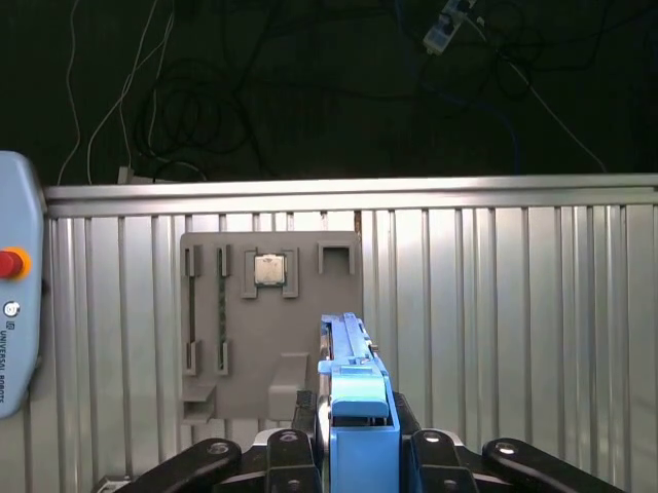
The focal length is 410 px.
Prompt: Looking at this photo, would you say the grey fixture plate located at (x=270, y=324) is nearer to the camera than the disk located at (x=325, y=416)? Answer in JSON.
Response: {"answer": false}

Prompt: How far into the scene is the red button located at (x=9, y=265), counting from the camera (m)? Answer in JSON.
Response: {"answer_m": 0.423}

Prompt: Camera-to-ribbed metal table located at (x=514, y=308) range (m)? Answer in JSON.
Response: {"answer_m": 0.483}

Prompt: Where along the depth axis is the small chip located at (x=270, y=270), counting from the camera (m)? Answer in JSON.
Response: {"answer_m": 0.459}

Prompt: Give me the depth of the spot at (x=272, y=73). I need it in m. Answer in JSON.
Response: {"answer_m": 1.305}

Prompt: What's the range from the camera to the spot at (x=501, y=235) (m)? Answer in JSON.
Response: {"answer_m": 0.482}

